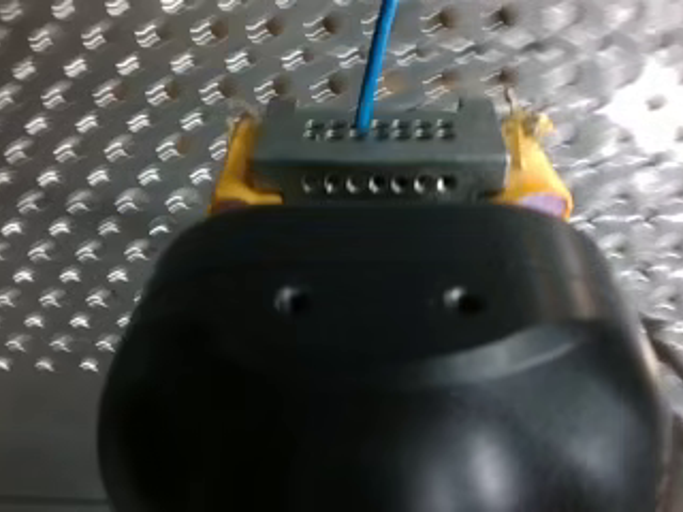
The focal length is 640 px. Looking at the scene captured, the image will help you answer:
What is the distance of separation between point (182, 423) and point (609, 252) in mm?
202

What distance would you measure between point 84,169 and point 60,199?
0.016 metres

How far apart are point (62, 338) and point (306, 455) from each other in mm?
234

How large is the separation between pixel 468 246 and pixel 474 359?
0.020 meters

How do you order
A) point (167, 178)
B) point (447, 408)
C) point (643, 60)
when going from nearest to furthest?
point (447, 408)
point (643, 60)
point (167, 178)

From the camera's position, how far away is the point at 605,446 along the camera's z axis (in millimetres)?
71

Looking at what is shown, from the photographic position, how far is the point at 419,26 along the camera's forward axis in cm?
21.9

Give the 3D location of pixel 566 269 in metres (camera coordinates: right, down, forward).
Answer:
(0.029, 0.002, 0.082)

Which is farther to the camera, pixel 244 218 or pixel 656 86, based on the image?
pixel 656 86

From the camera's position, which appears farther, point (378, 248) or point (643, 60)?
point (643, 60)

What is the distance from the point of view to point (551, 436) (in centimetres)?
6.9

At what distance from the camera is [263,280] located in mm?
81

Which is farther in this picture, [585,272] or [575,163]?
[575,163]

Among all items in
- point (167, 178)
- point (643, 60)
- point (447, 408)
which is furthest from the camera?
point (167, 178)

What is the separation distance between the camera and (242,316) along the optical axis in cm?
7.6

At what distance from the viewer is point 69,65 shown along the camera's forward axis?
0.236m

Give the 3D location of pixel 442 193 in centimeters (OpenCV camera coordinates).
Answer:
(2.0, -1.2, 12.3)

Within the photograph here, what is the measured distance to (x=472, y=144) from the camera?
0.401ft

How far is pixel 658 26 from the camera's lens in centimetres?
21.2

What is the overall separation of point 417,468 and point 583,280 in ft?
0.110

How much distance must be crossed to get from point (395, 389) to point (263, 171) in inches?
2.60

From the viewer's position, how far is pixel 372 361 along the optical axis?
0.069m

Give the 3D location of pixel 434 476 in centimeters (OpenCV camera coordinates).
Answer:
(0.9, 2.3, 6.5)
